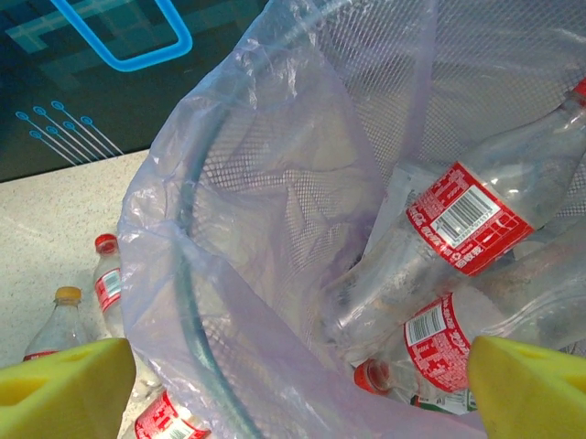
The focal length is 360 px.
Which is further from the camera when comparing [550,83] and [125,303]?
[550,83]

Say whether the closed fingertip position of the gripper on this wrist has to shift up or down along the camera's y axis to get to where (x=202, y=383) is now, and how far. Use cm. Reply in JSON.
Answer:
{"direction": "down", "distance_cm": 2.0}

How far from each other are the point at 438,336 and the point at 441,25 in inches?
7.67

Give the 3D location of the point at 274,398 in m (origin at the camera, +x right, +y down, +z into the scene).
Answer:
(-0.007, 0.063, 0.127)

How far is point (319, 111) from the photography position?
225 mm

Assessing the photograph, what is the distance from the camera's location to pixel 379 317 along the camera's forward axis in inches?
10.26

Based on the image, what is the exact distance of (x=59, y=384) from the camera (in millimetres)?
66

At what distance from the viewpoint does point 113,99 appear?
541 millimetres

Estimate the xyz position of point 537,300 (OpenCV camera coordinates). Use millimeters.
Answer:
(149, 47, 217)

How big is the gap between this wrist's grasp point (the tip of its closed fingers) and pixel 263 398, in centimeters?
4.4

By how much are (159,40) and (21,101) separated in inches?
10.43

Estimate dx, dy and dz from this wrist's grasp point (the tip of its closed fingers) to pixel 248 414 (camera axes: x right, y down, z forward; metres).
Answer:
(-0.017, 0.030, 0.026)

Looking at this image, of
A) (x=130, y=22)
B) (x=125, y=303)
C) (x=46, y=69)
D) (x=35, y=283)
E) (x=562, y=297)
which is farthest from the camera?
(x=35, y=283)

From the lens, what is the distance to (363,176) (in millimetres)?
304

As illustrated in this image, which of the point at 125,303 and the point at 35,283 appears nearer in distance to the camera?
the point at 125,303

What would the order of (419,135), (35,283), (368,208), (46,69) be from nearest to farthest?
(419,135), (368,208), (46,69), (35,283)

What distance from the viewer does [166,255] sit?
14.0cm

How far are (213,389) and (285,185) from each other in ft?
0.478

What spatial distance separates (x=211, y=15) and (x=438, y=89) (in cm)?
31.0

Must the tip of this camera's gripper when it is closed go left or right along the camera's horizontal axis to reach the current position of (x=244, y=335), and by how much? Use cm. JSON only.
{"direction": "left", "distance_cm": 2.0}

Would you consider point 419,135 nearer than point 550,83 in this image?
No

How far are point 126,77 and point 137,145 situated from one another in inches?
5.85

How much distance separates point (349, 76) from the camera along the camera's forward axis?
0.224m

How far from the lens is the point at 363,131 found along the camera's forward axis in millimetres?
262

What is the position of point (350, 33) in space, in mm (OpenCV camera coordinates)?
(32, -109, 205)

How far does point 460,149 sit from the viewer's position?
0.307 metres

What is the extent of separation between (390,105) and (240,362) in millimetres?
205
